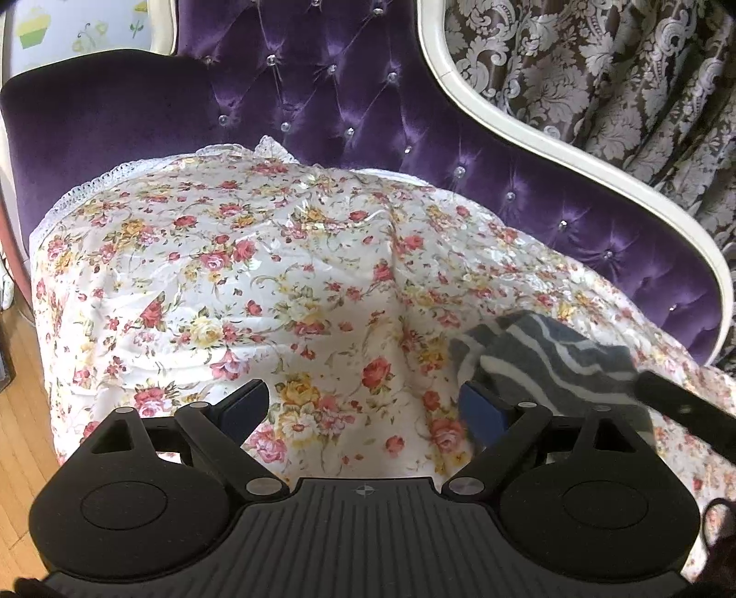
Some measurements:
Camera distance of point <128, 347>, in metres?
0.207 meters.
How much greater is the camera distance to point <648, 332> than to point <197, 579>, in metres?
0.384 meters.
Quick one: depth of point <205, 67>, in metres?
0.397 meters.
